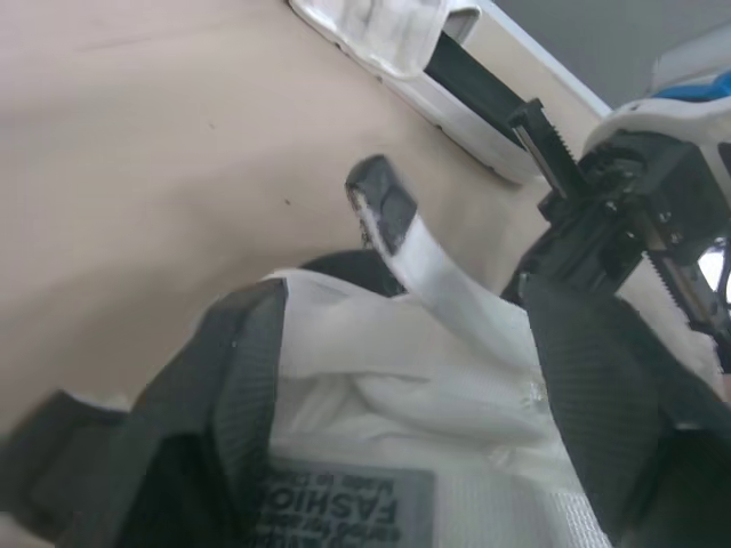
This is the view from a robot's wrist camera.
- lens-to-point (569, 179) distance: 191 mm
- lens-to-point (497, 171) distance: 316 mm
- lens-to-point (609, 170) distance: 187 mm
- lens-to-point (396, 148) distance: 278 mm
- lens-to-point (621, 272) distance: 176 mm
